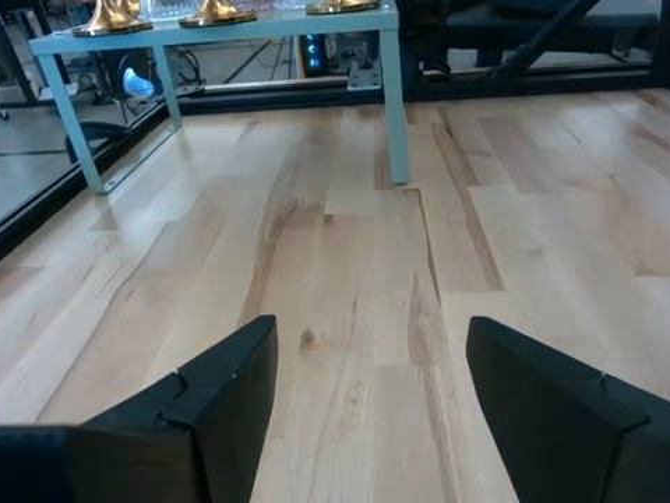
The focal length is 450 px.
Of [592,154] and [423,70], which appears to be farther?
[423,70]

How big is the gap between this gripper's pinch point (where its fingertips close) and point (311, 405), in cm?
14.0

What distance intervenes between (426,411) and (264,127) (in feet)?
1.575

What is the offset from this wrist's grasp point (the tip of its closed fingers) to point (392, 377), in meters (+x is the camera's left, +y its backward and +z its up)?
(-0.022, -0.135, -0.048)

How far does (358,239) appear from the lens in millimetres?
362

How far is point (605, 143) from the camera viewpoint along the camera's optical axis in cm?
48.4

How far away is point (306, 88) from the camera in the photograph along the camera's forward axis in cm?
69.6

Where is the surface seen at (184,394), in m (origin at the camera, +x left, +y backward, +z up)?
(0.022, -0.066, -0.021)

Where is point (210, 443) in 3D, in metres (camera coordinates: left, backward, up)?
(0.018, -0.064, -0.027)

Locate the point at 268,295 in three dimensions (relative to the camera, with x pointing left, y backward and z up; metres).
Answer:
(0.046, -0.312, -0.030)

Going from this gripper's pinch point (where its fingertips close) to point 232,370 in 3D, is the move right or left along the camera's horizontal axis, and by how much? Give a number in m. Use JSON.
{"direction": "left", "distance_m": 0.027}

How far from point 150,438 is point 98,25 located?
47.8cm

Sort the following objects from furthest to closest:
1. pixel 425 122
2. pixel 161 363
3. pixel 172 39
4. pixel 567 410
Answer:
1. pixel 425 122
2. pixel 172 39
3. pixel 161 363
4. pixel 567 410

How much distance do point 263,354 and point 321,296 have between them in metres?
0.218

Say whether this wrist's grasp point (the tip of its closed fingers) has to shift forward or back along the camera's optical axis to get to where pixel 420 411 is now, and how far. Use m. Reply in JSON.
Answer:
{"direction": "forward", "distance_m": 0.117}

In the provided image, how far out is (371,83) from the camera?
0.687 m

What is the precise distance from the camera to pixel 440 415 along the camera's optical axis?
22.3 centimetres

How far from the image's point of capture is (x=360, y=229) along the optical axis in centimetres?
37.5

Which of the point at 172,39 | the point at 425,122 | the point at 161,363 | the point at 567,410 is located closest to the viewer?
the point at 567,410

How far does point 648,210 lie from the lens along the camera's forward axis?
1.205ft

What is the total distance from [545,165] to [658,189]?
9.8cm

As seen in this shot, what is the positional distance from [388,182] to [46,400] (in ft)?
1.076

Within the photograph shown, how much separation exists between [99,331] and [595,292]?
0.323 m

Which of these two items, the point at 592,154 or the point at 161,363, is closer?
the point at 161,363

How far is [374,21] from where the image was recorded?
1.182 ft

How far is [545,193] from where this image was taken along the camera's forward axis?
403mm

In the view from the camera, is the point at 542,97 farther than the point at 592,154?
Yes
